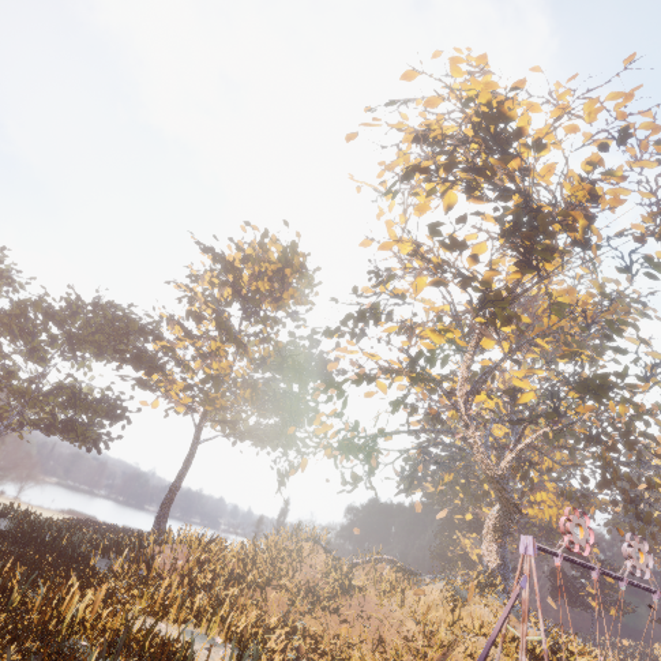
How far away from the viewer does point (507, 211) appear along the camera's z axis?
697 inches

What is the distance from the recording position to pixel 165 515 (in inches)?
1590

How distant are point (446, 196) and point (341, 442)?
1375 cm

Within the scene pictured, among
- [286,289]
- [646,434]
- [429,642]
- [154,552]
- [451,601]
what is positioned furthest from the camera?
[286,289]

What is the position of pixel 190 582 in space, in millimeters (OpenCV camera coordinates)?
(-6581, 11711, 20514)

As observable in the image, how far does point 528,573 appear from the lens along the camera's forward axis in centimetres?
1065

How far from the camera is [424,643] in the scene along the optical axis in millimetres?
19057

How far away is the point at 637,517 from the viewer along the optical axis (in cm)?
3460

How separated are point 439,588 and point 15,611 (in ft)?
63.2

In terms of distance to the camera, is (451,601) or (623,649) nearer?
(451,601)

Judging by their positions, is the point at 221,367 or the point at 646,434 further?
the point at 221,367

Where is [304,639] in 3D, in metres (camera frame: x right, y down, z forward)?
(-1.17, 13.52, 19.50)

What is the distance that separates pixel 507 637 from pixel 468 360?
547 inches

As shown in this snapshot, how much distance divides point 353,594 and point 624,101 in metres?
24.8

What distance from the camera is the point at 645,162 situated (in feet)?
64.8

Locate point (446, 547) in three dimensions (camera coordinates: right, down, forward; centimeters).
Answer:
(1414, 2649, 5480)

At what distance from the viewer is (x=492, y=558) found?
2936cm

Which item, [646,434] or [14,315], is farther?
[14,315]

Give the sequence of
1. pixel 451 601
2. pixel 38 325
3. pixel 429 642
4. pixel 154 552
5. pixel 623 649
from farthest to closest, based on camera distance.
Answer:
pixel 623 649 → pixel 38 325 → pixel 154 552 → pixel 451 601 → pixel 429 642

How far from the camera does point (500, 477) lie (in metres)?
25.5

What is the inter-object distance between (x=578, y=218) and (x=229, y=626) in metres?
20.8

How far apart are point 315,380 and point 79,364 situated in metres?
22.4

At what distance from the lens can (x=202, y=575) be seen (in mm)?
20568
